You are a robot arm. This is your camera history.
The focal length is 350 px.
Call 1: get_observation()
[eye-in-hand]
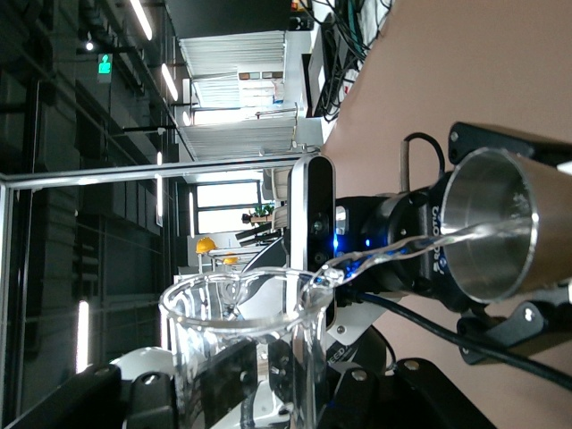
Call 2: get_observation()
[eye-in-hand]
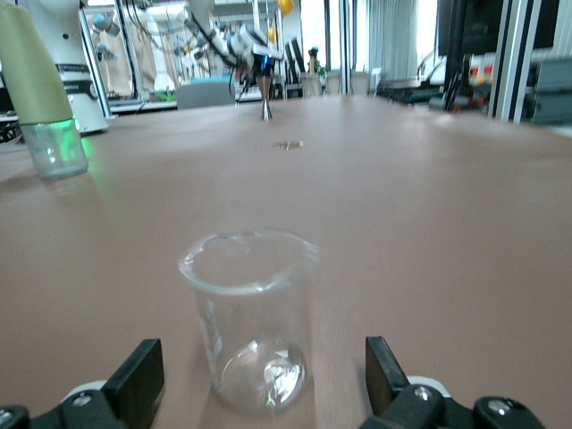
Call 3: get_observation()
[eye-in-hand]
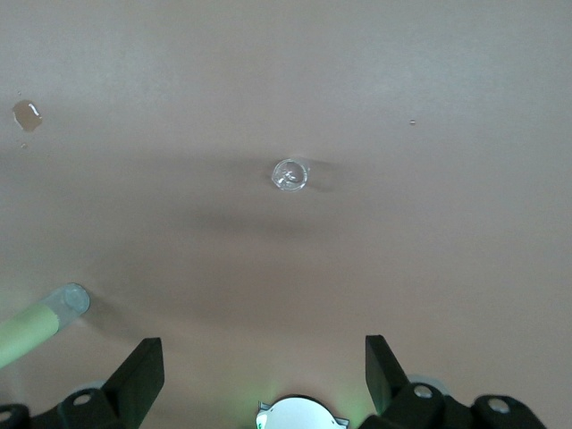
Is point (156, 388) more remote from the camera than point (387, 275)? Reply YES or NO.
NO
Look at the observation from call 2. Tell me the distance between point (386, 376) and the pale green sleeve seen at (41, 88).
23.2 inches
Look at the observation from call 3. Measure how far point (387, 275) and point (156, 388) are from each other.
19.9 inches
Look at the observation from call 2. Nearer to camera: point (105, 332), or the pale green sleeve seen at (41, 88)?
point (105, 332)
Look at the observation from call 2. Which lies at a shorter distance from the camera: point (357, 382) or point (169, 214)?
point (357, 382)
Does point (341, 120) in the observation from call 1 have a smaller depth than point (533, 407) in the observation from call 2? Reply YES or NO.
NO
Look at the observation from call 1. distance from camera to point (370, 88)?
29.9 inches
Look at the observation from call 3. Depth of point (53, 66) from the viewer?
23.8 inches
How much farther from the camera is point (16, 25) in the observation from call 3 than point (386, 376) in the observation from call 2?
18.8 inches
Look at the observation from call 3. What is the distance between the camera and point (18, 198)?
27.4 inches
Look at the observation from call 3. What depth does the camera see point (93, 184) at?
25.8 inches
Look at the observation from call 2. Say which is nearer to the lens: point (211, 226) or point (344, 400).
point (344, 400)
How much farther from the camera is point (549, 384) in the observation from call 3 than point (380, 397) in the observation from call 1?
19.6 inches
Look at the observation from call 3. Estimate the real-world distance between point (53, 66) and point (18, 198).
11.0 inches
